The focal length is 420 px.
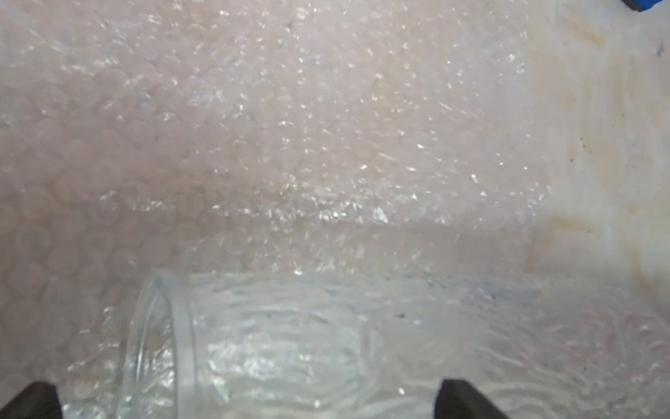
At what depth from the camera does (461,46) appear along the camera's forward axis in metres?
0.26

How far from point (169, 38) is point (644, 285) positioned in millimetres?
393

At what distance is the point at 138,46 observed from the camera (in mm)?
138

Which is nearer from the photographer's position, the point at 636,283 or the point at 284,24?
the point at 284,24

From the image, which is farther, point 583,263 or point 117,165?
point 583,263

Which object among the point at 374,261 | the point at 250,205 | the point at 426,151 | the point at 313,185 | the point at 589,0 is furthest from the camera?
the point at 589,0

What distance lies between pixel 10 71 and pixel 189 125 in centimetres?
6.2

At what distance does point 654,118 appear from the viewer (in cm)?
43.3

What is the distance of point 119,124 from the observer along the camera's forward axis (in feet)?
0.44

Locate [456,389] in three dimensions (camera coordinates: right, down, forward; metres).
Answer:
(0.024, 0.035, 0.101)

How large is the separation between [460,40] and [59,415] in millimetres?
260

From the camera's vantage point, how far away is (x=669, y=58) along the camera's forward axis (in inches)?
18.61

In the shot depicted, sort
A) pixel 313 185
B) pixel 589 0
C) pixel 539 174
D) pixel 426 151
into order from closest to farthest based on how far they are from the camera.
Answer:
pixel 313 185
pixel 426 151
pixel 539 174
pixel 589 0

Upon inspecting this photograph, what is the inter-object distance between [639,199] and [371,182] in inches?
11.35

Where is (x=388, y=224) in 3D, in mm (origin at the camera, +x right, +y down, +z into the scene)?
(24, 6, 214)

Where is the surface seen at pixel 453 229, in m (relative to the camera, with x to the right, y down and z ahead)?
(0.060, 0.008, 0.245)

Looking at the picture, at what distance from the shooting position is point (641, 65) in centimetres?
42.6

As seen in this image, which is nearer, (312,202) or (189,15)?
(189,15)

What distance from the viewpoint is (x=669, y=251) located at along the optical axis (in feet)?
1.39

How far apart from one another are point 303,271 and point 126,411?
8.2 cm

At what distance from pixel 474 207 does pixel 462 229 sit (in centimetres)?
1.7

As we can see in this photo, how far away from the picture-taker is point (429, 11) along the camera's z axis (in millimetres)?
246

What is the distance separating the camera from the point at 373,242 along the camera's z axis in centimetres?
20.7
